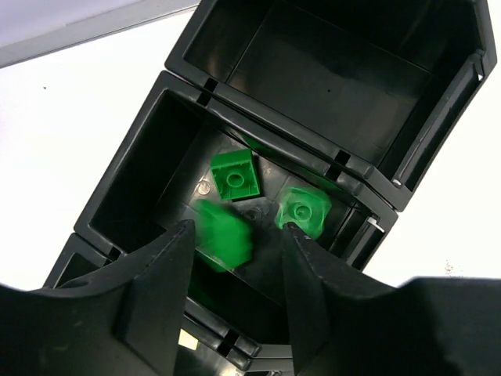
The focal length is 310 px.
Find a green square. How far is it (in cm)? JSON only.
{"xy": [232, 168], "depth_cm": 23.0}
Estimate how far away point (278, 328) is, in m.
0.207
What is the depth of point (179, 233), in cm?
12.2
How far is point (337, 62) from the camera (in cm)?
24.1
